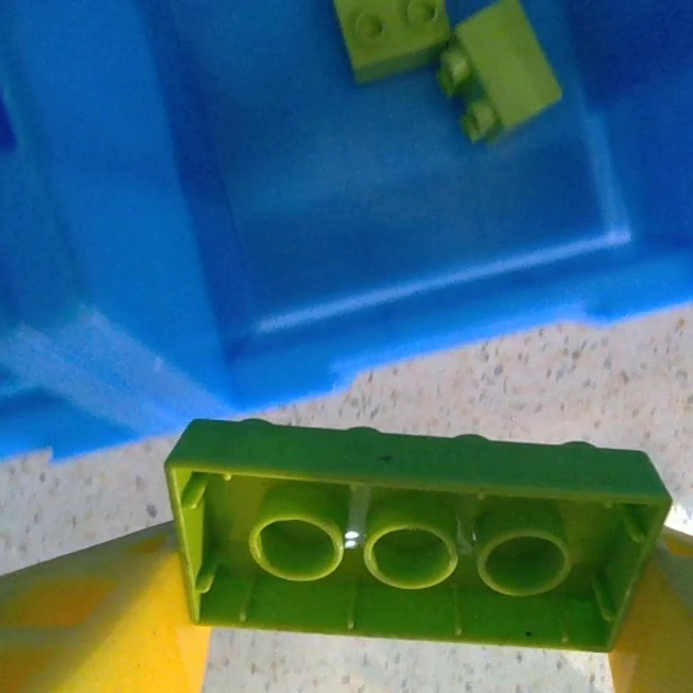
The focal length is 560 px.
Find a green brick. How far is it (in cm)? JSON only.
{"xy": [318, 530], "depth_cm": 8.5}
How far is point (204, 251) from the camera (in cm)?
15.5
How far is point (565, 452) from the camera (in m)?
0.081
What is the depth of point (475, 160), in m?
0.192
